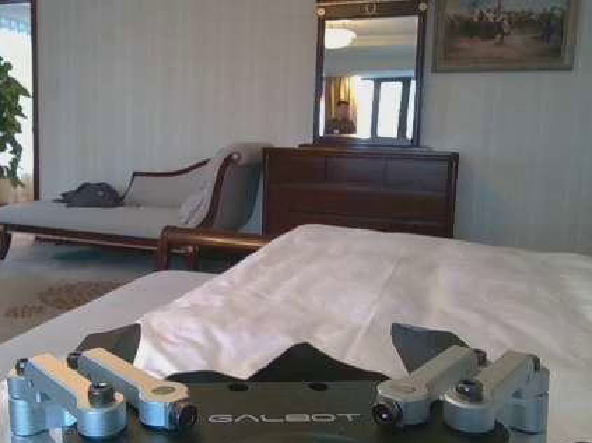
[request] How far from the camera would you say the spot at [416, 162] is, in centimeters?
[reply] 316.7 cm
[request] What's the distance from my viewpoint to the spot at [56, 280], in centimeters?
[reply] 322.1 cm
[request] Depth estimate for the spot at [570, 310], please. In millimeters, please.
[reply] 1089 mm
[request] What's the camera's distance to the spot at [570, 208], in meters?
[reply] 3.435 m
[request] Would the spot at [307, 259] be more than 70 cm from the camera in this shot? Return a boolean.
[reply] true
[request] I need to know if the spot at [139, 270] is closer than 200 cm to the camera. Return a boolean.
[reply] false
